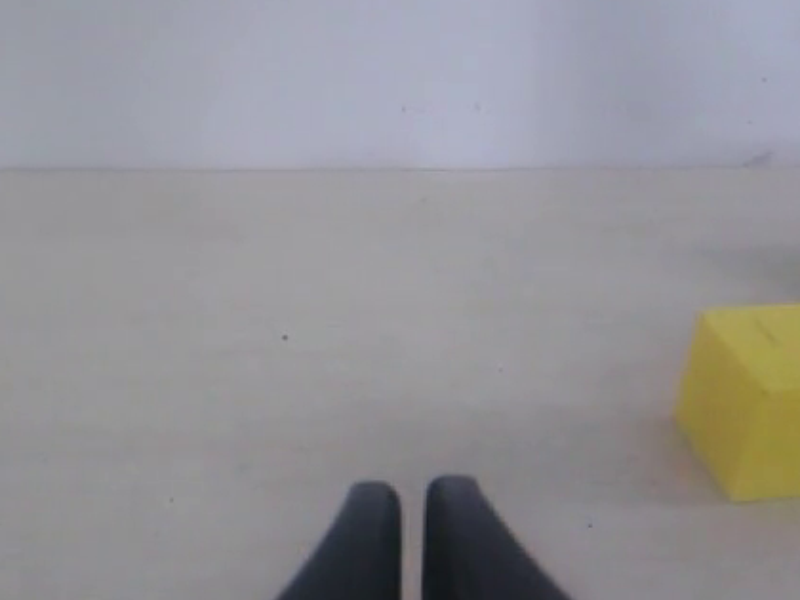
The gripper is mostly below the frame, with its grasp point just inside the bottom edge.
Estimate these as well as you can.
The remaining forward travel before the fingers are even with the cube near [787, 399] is 0.232 meters.
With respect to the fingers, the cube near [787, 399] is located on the right.
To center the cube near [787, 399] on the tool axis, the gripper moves 0.143 meters to the right and 0.080 meters down.
